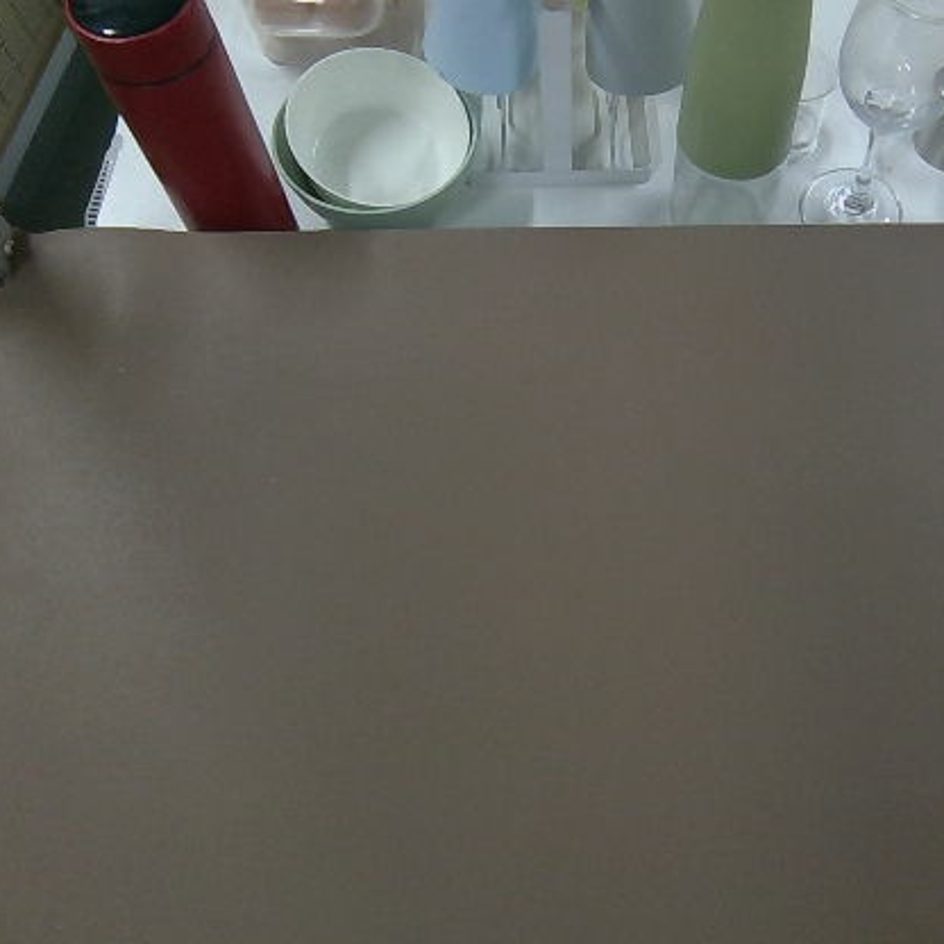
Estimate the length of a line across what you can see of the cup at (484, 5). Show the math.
Physical size ≈ 6.2 cm
Edge pixels: (435, 4), (535, 8)
Apparent size = sqrt((535 - 435)^2 + (8 - 4)^2) = 100 px
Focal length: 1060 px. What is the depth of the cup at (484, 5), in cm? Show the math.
Depth = focal length * physical size / apparent size = 1060 * 6.2 / 100 = 65.7 cm
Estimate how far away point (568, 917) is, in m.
0.45
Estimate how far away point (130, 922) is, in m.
0.45
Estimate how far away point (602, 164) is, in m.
0.74
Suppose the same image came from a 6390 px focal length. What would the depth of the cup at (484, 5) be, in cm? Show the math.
Depth = focal length * physical size / apparent size = 6390 * 6.2 / 100 = 396.2 cm
